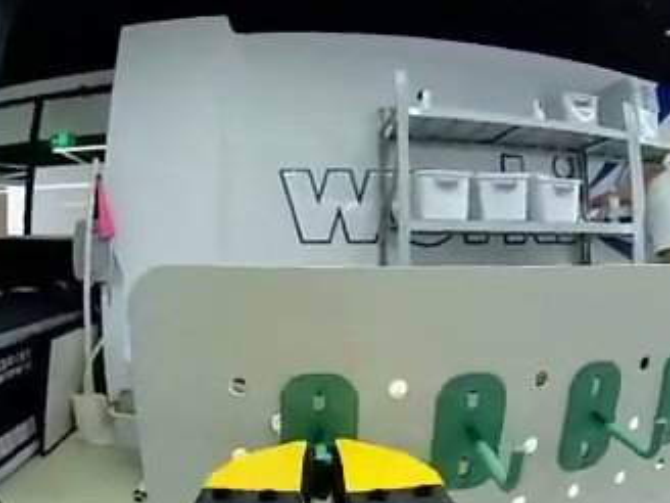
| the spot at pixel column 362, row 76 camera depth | 2.66 m |
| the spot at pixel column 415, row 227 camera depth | 2.04 m |
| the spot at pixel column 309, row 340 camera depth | 0.13 m |
